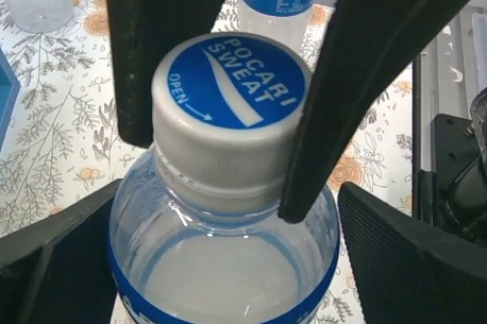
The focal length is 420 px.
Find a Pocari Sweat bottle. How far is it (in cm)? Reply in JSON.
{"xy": [223, 283], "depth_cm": 9.0}
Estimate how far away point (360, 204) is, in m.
0.122
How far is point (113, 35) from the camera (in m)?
0.071
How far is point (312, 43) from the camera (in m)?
0.468
